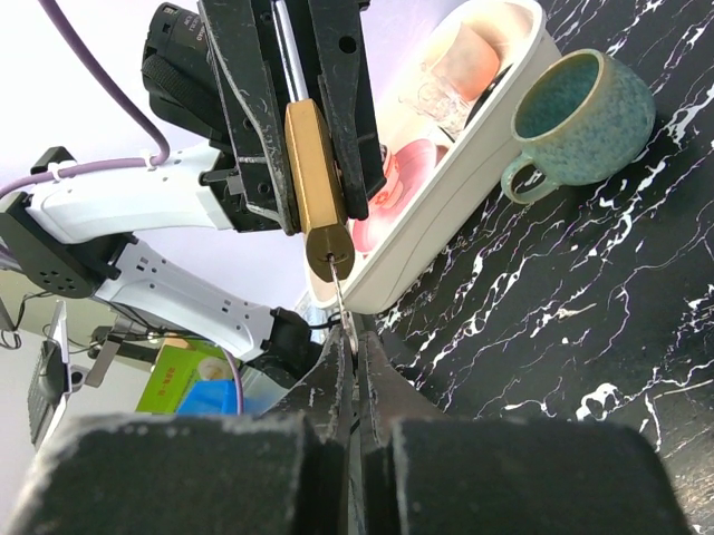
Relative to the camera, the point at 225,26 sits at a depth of 178 mm.
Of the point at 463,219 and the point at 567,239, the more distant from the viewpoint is the point at 463,219.
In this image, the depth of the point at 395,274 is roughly 575 mm.
